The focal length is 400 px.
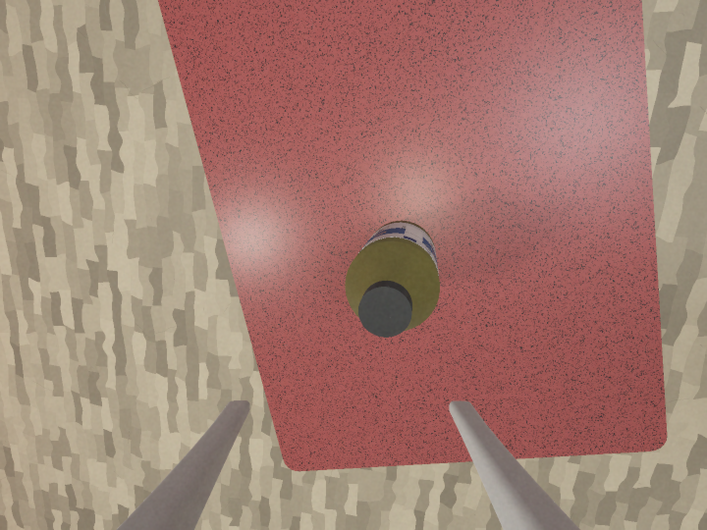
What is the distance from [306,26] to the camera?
34.5 centimetres

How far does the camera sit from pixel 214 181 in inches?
15.41

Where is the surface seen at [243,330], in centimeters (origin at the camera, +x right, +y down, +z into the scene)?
(-11.7, 6.9, 42.5)

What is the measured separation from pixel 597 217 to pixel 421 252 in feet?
0.605

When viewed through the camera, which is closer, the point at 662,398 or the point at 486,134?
the point at 486,134

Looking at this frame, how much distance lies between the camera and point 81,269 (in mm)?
442

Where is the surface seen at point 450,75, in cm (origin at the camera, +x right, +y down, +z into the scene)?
(8.1, -15.9, 33.5)

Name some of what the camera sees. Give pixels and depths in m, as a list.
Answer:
- bottle (393,275): 0.241 m

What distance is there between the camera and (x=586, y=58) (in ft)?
1.035

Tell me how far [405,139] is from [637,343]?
27.6 cm

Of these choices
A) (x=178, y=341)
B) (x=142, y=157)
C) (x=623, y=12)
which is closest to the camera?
(x=623, y=12)

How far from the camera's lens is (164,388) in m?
0.459

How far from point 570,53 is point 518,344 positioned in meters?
0.251

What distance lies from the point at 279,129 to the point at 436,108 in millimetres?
142

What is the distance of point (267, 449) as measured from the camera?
1.491 ft

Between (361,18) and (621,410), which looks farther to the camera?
(621,410)

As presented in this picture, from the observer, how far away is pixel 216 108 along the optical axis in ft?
1.229

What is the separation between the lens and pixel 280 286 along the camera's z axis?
0.405m
